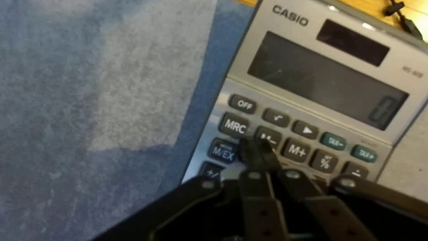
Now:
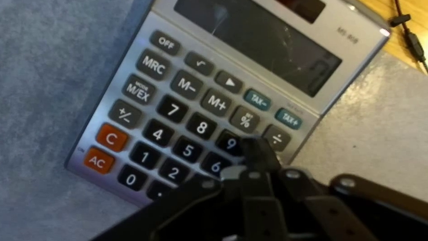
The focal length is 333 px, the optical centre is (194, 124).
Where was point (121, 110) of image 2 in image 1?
[209, 171]
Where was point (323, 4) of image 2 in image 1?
[387, 48]
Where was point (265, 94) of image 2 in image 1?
[340, 134]
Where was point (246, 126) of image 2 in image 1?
[326, 167]
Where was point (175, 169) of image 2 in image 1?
hidden
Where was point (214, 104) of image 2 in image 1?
[294, 152]
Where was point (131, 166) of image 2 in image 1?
hidden
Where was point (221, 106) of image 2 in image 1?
[301, 153]
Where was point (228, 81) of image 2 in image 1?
[305, 130]
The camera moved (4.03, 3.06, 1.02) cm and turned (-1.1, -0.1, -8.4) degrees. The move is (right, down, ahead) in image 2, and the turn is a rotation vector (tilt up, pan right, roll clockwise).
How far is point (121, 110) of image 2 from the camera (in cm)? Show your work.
Same point in image 1: (209, 171)
Lens distortion: small
Corrected for the turn = (209, 171) rotated by (1.1, 0.1, 8.4) degrees = (203, 166)
Parallax in x = 203 - 121 = 82 px
Pixels from centre = 203 - 194 = 9 px
Depth = (focal length * move right - pixels from centre * move ahead) / parallax = (333 * 4.03 - 9 * 1.02) / 82 = (1341.99 - 9.18) / 82 = 1332.81 / 82 = 16.3 cm
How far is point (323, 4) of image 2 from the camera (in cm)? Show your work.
Same point in image 1: (387, 48)
Lens distortion: small
Corrected for the turn = (387, 48) rotated by (1.1, 0.1, 8.4) degrees = (398, 70)
Parallax in x = 398 - 323 = 75 px
Pixels from centre = 398 - 194 = 204 px
Depth = (focal length * move right - pixels from centre * move ahead) / parallax = (333 * 4.03 - 204 * 1.02) / 75 = (1341.99 - 208.08) / 75 = 1133.91 / 75 = 15.1 cm
